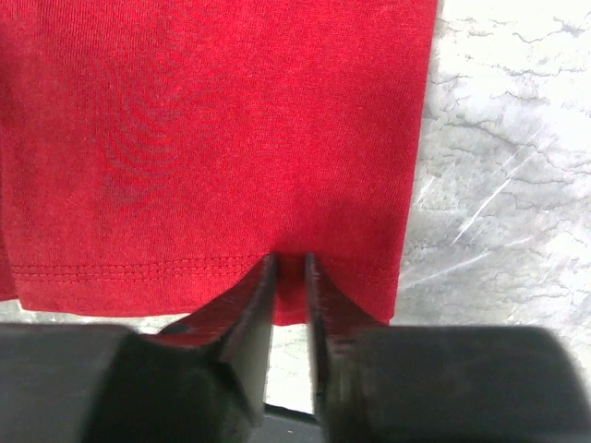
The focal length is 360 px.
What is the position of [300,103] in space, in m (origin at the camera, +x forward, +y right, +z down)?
(0.125, -0.001, -0.040)

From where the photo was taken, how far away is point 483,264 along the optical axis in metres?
0.147

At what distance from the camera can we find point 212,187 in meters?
0.139

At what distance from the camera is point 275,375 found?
0.185 meters

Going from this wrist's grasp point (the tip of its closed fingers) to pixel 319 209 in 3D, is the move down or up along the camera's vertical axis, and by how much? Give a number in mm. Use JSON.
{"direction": "up", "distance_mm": 23}

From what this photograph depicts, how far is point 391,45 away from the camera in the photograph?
0.377 ft

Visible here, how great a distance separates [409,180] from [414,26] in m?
0.050

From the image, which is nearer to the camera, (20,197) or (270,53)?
(270,53)

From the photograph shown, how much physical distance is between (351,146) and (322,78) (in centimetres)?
2.5

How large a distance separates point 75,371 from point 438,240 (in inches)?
5.30

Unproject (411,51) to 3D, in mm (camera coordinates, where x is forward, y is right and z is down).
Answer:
(115, 34, -54)

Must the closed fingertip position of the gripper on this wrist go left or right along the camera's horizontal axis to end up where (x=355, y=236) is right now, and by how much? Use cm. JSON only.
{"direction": "right", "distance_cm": 2.6}

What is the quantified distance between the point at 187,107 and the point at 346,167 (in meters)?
0.060

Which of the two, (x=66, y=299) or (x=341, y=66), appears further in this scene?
(x=66, y=299)

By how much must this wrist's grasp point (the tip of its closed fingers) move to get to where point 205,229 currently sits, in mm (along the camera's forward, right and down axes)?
(-4, -34, -15)

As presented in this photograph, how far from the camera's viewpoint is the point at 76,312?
0.161 meters

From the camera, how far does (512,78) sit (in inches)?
4.59

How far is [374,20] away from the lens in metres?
0.113

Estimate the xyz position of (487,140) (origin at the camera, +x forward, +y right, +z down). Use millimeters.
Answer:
(126, 64, -28)

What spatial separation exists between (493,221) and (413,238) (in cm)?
3.1

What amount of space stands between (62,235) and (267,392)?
12.5 centimetres

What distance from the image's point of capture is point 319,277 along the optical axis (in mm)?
118

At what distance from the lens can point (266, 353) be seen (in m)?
0.127

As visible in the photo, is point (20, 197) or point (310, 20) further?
point (20, 197)

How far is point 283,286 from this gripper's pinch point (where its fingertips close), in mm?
11
